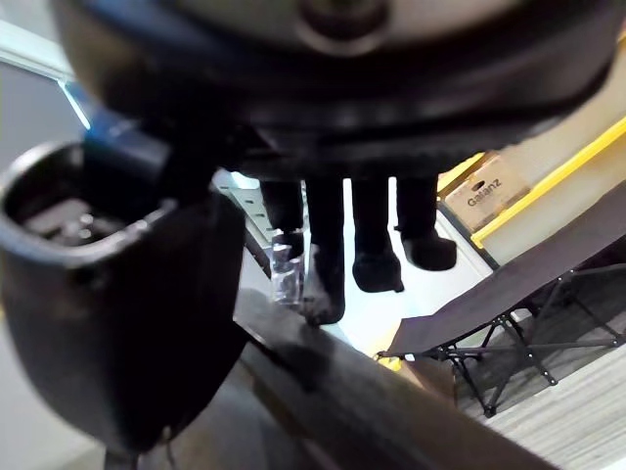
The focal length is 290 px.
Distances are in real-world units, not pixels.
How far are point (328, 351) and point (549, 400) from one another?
5.097 ft

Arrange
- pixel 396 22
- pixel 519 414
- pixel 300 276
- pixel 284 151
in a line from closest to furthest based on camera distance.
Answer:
pixel 396 22
pixel 284 151
pixel 300 276
pixel 519 414

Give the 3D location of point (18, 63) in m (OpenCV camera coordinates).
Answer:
(-1.170, -0.704, 1.094)

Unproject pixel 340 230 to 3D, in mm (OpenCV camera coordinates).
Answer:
(8, -5, 117)

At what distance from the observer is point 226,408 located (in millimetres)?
76

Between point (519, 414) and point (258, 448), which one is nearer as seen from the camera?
point (258, 448)

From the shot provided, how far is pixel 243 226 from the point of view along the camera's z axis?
6.7cm

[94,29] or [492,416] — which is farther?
[492,416]

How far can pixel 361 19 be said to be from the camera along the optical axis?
1.62 inches

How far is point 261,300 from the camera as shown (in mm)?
104

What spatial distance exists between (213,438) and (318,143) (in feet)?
0.255

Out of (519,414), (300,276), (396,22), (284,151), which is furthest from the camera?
(519,414)

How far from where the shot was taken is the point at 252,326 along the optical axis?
8.3 cm

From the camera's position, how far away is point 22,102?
1.072 meters

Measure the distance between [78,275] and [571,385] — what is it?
5.366ft

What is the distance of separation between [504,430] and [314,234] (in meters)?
1.527

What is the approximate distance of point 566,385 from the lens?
1.192 metres

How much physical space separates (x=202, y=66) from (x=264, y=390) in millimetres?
67

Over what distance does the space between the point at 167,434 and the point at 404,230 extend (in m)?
0.099

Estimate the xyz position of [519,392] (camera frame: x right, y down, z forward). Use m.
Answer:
(0.896, 0.662, 1.335)

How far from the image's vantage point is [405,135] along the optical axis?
56mm

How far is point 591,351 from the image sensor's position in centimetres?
126.5

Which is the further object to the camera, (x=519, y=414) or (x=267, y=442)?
(x=519, y=414)
